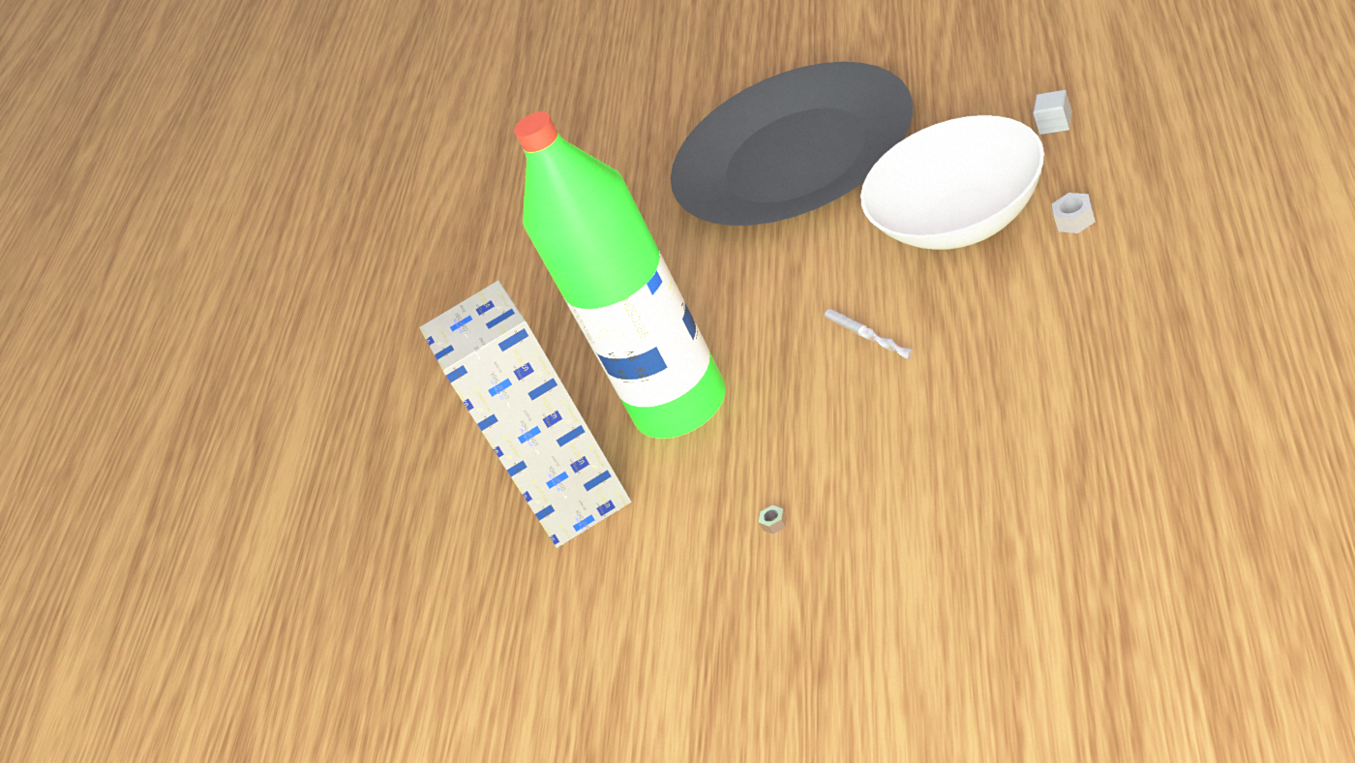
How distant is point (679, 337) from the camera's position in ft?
4.78

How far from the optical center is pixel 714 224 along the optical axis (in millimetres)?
1713

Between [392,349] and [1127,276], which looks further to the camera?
[392,349]

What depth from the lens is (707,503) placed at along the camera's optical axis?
143.4cm

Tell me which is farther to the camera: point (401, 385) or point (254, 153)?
point (254, 153)

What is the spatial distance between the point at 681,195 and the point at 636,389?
32.4 cm

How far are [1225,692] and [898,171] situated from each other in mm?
638

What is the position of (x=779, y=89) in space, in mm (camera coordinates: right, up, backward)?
(106, 303, -1814)

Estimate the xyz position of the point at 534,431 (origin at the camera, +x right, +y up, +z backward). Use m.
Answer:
(-0.114, -0.040, -1.394)

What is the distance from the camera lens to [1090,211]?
4.902ft

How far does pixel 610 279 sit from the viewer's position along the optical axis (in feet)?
4.58

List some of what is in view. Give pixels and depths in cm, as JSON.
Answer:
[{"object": "plate", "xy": [791, 143], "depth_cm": 175.5}, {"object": "bowl", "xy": [953, 182], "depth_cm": 160.6}]

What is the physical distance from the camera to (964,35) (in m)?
1.78

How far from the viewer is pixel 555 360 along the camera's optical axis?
1652 mm

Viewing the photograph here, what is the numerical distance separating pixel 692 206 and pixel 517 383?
1.358 ft

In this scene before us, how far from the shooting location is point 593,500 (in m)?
1.45

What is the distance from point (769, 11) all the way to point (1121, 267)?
0.67 m

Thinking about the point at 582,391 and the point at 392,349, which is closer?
the point at 582,391
